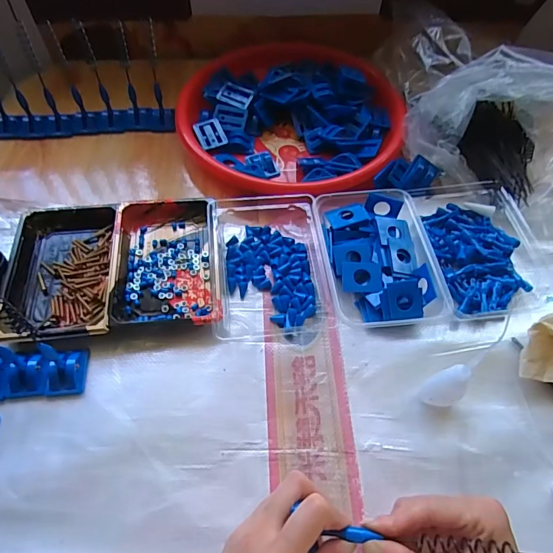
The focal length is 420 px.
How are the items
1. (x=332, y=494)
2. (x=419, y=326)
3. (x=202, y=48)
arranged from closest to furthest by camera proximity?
(x=332, y=494), (x=419, y=326), (x=202, y=48)

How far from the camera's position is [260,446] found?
1.202ft

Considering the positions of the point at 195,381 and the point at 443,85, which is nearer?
the point at 195,381

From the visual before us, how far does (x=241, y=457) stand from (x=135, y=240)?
0.264 meters

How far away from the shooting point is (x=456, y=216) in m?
0.493

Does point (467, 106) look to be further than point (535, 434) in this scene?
Yes

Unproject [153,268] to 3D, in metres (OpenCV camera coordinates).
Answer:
(-0.133, -0.008, 0.459)

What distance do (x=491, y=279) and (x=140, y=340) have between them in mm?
368

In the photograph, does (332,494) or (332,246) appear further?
(332,246)

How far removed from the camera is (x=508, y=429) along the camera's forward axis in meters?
0.379

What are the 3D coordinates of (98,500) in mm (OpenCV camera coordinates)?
(-142, 179, 338)

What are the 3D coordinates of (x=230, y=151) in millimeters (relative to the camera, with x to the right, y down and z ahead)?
(-61, -165, 560)

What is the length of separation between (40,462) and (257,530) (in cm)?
20.1

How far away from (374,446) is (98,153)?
0.500 meters

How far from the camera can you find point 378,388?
39.6cm

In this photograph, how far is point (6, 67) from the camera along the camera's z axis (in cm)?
52.7

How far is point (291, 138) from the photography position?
587 millimetres

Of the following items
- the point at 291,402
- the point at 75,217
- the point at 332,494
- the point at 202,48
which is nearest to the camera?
the point at 332,494

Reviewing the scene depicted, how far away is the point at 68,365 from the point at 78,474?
0.311 ft

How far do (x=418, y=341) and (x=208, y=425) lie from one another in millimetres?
220

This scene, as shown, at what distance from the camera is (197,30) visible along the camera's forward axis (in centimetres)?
67.9

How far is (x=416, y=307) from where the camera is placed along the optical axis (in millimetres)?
420

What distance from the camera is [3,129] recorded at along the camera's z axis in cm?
58.4
